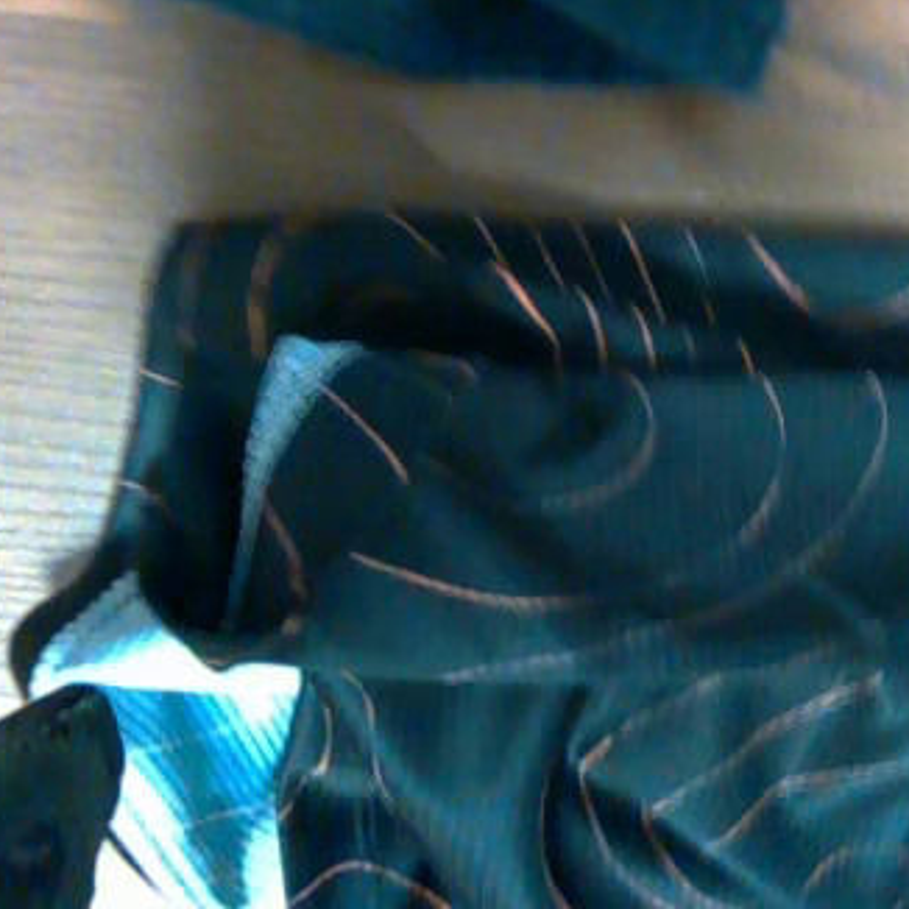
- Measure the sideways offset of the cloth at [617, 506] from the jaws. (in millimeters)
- From here, 13 millimeters to the right.
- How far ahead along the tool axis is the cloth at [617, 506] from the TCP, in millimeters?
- Still 71 millimeters.
